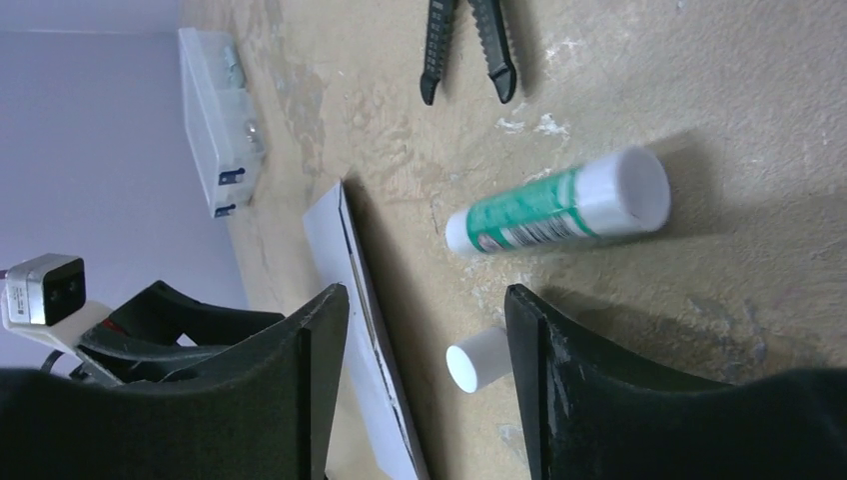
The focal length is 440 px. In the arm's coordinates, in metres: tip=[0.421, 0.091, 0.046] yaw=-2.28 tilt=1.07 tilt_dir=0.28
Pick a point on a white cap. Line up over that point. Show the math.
White cap: at (477, 355)
Spot straight below the gripper: (506, 298)
Offset right in the picture ≈ 0.004 m
Offset up in the picture ≈ -0.018 m
Picture right, in the arm's axes = (cos(yaw), sin(yaw)) = (cos(-2.28), sin(-2.28)) = (-0.651, -0.759)
Picture up, in the arm's axes = (-sin(yaw), cos(yaw)) = (0.759, -0.651)
Move = offset right · picture right + offset up · picture up = 0.004 · (-0.651, -0.759) + (-0.018) · (0.759, -0.651) = (-0.016, 0.009) m
New position = tip + move = (0.421, 0.091) + (-0.016, 0.009) = (0.405, 0.100) m
Distance to move = √((-0.016)² + 0.009²) = 0.018 m
Lined up to begin with (within 0.02 m)? 0.018 < 0.02, so yes
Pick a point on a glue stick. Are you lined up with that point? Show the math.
Glue stick: at (604, 199)
Spot straight below the gripper: (506, 298)
Offset right in the picture ≈ 0.053 m
Offset up in the picture ≈ 0.051 m
Picture right, in the arm's axes = (cos(yaw), sin(yaw)) = (cos(-2.28), sin(-2.28)) = (-0.651, -0.759)
Picture up, in the arm's axes = (-sin(yaw), cos(yaw)) = (0.759, -0.651)
Move = offset right · picture right + offset up · picture up = 0.053 · (-0.651, -0.759) + 0.051 · (0.759, -0.651) = (0.004, -0.073) m
New position = tip + move = (0.421, 0.091) + (0.004, -0.073) = (0.425, 0.018) m
Distance to move = √(0.004² + (-0.073)²) = 0.073 m
Lined up (within 0.02 m)? 0.073 ≥ 0.02, so no
